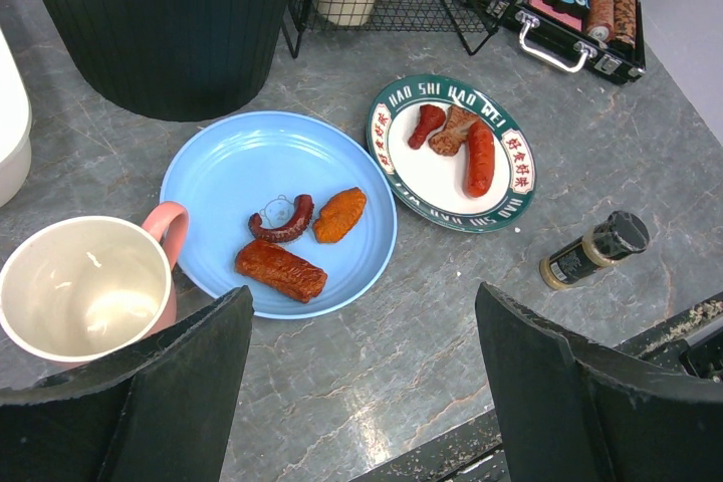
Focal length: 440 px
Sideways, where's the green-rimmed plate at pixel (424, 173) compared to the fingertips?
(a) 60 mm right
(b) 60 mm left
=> a
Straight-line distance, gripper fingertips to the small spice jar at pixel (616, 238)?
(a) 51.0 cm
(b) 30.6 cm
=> b
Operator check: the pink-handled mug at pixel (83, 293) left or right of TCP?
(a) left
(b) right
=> a
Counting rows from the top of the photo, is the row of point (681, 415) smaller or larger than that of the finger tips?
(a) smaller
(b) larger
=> b
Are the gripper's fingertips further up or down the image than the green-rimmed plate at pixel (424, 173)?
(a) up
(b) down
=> b
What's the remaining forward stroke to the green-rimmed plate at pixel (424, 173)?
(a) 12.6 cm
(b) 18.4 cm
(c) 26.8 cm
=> c
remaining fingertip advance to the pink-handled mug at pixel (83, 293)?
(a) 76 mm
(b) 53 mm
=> a
